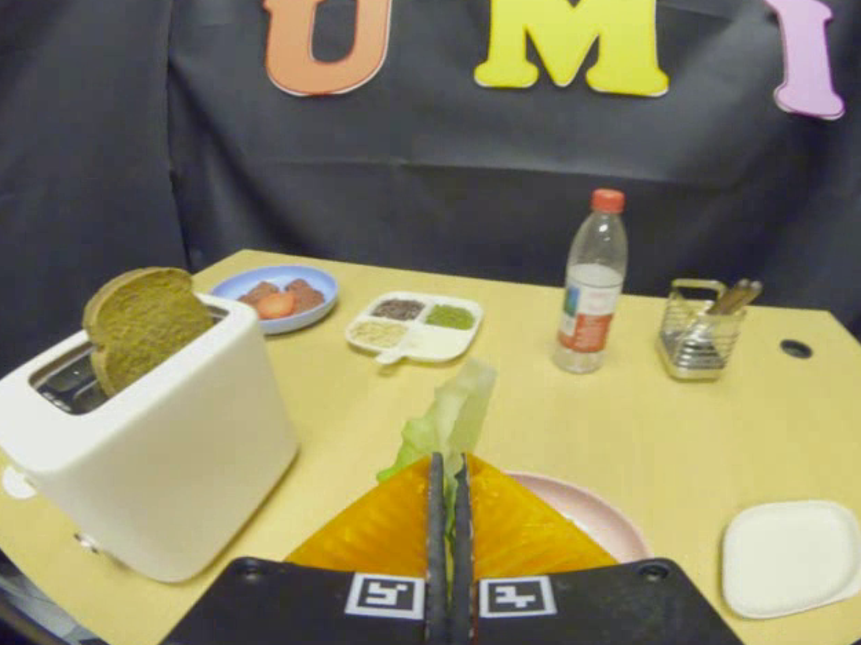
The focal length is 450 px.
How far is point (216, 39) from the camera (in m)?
0.76
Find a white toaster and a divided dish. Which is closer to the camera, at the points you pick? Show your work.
White toaster: at (153, 455), depth ≈ 16.9 cm
Divided dish: at (415, 327), depth ≈ 56.5 cm
Depths: 16.9 < 56.5
Answer: white toaster
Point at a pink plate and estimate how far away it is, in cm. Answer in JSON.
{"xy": [601, 514], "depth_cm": 26.1}
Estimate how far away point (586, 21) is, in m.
0.68
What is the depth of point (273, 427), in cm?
29.2
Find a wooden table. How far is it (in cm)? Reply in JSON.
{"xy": [623, 422], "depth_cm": 40.6}
